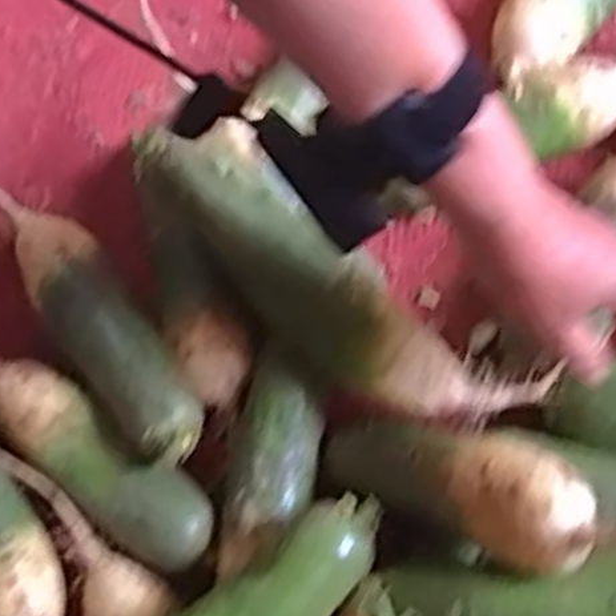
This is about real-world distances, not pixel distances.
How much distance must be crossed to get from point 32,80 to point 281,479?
0.34 m

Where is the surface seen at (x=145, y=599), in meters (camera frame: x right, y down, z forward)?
(-0.088, 0.157, 0.544)

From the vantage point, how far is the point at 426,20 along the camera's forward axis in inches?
15.10

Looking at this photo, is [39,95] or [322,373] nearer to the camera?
[322,373]

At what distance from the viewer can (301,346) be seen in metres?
0.56

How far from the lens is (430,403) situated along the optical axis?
1.785 ft

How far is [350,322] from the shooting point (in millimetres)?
541

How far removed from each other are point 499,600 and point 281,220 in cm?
22.5

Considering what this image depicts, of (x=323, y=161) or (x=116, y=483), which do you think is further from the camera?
(x=116, y=483)

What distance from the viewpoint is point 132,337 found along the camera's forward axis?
0.59 metres

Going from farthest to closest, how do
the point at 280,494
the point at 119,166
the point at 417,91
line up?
the point at 119,166
the point at 280,494
the point at 417,91

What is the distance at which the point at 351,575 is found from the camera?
510 millimetres

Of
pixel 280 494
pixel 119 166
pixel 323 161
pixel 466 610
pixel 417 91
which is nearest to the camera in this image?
pixel 417 91

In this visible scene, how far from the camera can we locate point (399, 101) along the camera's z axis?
39.4 centimetres

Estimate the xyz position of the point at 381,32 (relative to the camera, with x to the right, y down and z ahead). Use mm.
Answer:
(28, -104, 380)

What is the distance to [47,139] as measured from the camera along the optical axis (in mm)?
688

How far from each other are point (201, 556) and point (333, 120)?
261 mm

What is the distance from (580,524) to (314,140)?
0.21m

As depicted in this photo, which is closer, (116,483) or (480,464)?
(480,464)

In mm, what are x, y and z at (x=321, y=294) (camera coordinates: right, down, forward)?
(7, -7, 542)

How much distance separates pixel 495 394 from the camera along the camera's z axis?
1.860 ft

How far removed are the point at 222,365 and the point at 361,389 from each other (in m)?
0.09
